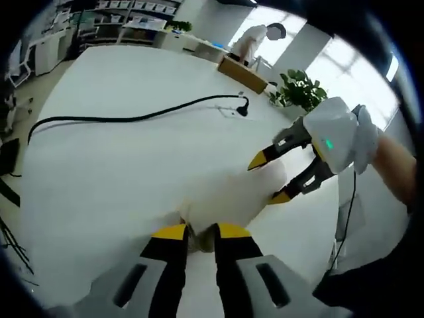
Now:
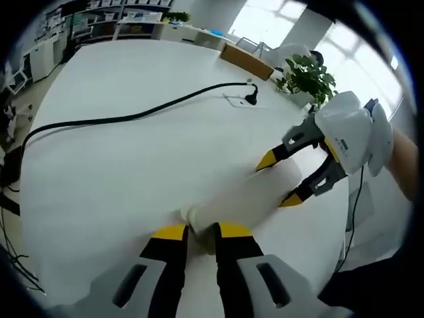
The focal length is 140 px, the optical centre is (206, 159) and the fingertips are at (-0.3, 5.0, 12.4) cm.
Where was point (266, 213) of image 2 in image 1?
[257, 211]
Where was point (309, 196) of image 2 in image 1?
[297, 194]
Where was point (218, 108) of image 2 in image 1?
[212, 117]
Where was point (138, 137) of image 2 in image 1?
[138, 136]
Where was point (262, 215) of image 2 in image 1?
[252, 213]
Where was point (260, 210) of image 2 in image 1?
[251, 208]
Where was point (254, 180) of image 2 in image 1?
[245, 180]
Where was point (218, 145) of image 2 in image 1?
[209, 149]
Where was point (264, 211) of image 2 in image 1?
[254, 209]
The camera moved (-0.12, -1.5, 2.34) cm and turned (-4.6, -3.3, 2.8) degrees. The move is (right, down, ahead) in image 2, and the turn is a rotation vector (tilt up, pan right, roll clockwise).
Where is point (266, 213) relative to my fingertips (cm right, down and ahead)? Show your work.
Match in image 1: (257, 211)
Lens distortion: too large to triangulate
Depth by eye ≈ 15.7 cm
Right of the camera ≈ 7.7 cm
Down from the camera ≈ 6.9 cm
From the fingertips = (right, down, depth) - fingertips = (7.7, 6.9, 15.7) - (-0.3, 5.0, 12.4) = (8.0, 1.9, 3.3) cm
Between the fingers? no
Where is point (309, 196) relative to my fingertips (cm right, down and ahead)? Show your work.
Match in image 1: (297, 194)
Lens distortion: too large to triangulate
Depth by eye ≈ 15.9 cm
Right of the camera ≈ 15.2 cm
Down from the camera ≈ 5.4 cm
From the fingertips = (right, down, depth) - fingertips = (15.2, 5.4, 15.9) - (-0.3, 5.0, 12.4) = (15.5, 0.4, 3.5) cm
Between the fingers? no
